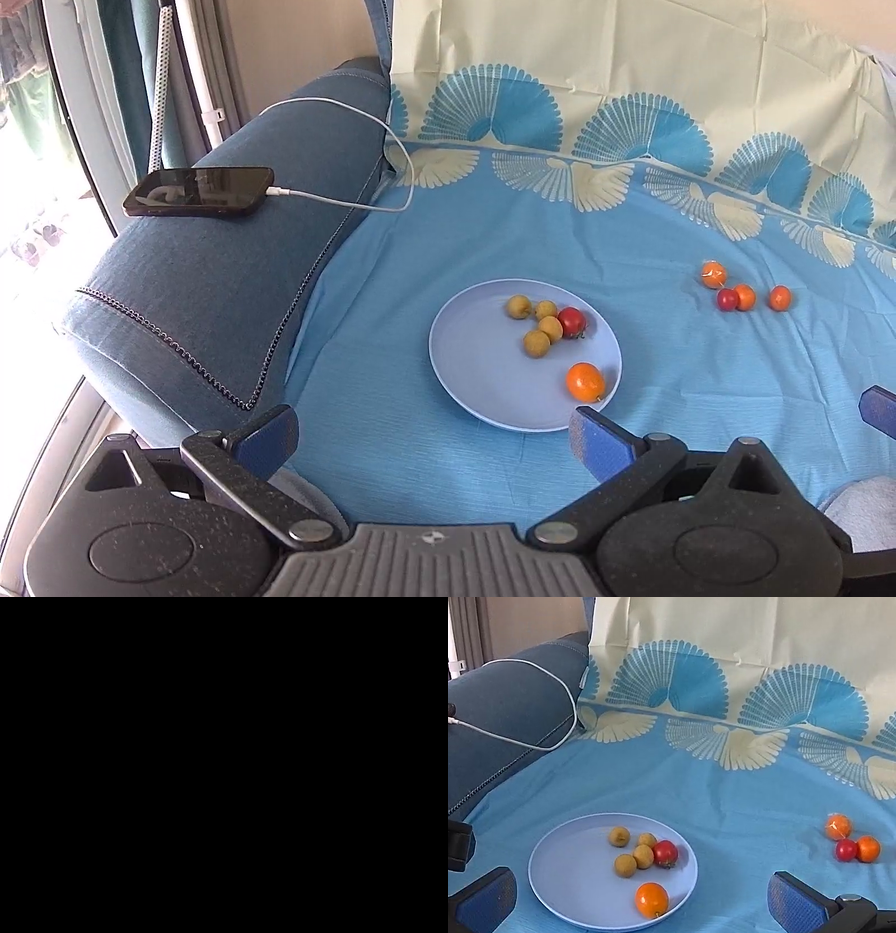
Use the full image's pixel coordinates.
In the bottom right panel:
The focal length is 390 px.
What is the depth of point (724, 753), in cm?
69.5
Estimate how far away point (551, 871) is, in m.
0.44
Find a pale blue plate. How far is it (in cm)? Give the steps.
Location: (569, 880)
Opposite edges: (528, 872), (698, 872)
Apparent size = 698 − 528 = 170 px
Physical size ≈ 19.5 cm
Depth = focal length × physical size / apparent size = 390 × 19.5 / 170 = 44.7 cm
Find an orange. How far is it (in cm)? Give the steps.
Location: (652, 898)
Opposite edges: (636, 904), (668, 896)
Apparent size = √((668 − 636)² + (904 − 896)²) = 33 px
Physical size ≈ 3.5 cm
Depth = focal length × physical size / apparent size = 390 × 3.5 / 33 = 41.4 cm
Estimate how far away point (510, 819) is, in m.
0.54
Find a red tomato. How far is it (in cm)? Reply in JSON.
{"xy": [665, 852], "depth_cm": 45.8}
